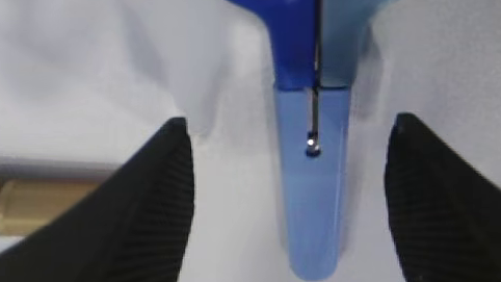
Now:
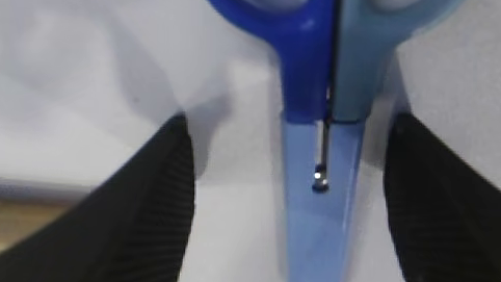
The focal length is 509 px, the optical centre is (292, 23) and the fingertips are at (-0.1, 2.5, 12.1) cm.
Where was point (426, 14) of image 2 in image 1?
out of view
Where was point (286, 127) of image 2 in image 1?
[279, 96]
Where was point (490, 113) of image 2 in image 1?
[466, 77]
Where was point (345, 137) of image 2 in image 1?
[333, 103]
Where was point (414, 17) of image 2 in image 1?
out of view
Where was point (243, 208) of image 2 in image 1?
[243, 179]
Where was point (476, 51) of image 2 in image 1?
[448, 17]
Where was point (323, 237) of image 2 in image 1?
[319, 201]
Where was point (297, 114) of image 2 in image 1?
[288, 82]
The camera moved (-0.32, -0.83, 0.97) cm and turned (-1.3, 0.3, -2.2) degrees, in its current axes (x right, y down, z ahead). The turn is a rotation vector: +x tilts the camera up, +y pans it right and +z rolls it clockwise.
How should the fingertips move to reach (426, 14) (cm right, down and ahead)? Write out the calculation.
Match in image 1: out of view, so can't triangulate
Estimated depth ≈ 10.1 cm
Right of the camera = (x - centre x) · depth / focal length = (426 - 292) · 10.1 / 509 = 2.7 cm
Down from the camera = (y - centre y) · depth / focal length = (14 - 23) · 10.1 / 509 = -0.2 cm
From the fingertips = (right, down, depth) - fingertips = (2.7, -0.2, 10.1) - (-0.1, 2.5, 12.1) = (2.8, -2.7, -2.0) cm
Would closing now pinch that exact spot? no
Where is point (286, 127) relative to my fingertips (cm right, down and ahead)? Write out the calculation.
Match in image 1: (279, 96)
Lens distortion: small
Corrected for the turn = (279, 96) rotated by (1.3, -0.3, 2.2) degrees = (274, 84)
Parallax in y = 84 - 127 = -43 px
Pixels from centre = 84 - 23 = 61 px
Depth = (focal length · move down - pixels from centre · move ahead) / parallax = (509 · (-0.83) - 61 · 0.97) / (-43) = (-422.47 - 59.17) / (-43) = -481.64 / (-43) = 11.2 cm
Right of the camera = (x - centre x) · depth / focal length = (286 - 292) · 11.2 / 509 = -0.1 cm
Down from the camera = (y - centre y) · depth / focal length = (127 - 23) · 11.2 / 509 = 2.3 cm
From the fingertips = (right, down, depth) - fingertips = (-0.1, 2.3, 11.2) - (-0.1, 2.5, 12.1) = (0.0, -0.2, -0.9) cm
Would closing now pinch that exact spot? yes
